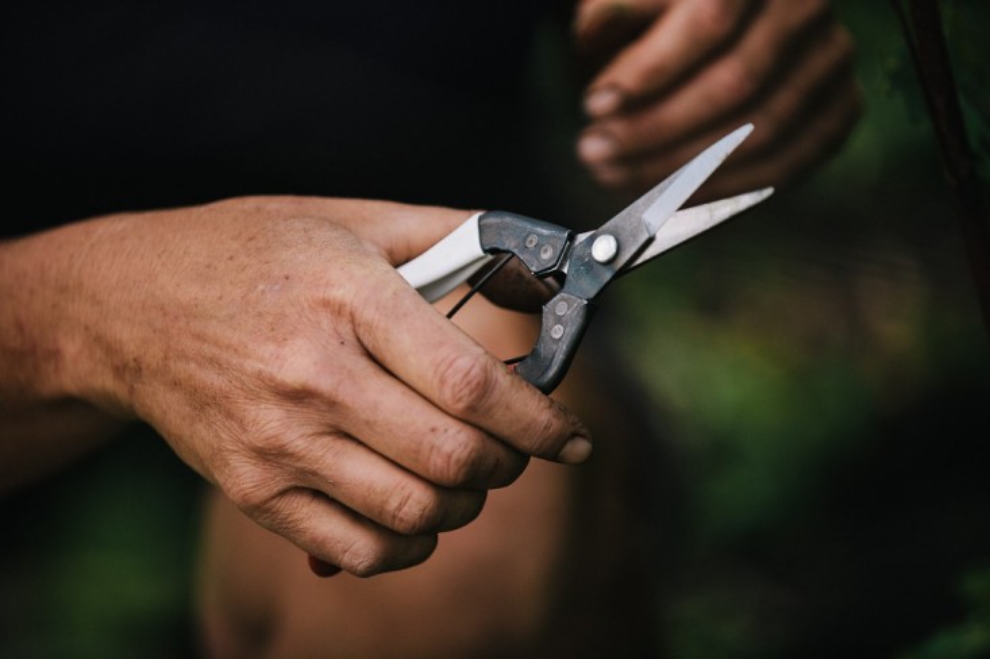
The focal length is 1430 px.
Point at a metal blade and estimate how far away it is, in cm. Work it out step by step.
Position in the image: (690, 223)
Edge pixels: (563, 269), (771, 191)
Apparent size = √((771 − 563)² + (269 − 191)²) = 222 px
Real size ≈ 6.4 cm
Depth = focal length × real size / apparent size = 1430 × 6.4 / 222 = 41.2 cm
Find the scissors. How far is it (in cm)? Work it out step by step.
Position in the image: (580, 254)
Edge pixels: (428, 300), (771, 189)
Apparent size = √((771 − 428)² + (300 − 189)²) = 361 px
Real size ≈ 10.7 cm
Depth = focal length × real size / apparent size = 1430 × 10.7 / 361 = 42.4 cm
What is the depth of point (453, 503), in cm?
42.6
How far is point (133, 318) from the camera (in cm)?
46.6
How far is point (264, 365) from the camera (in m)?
0.42
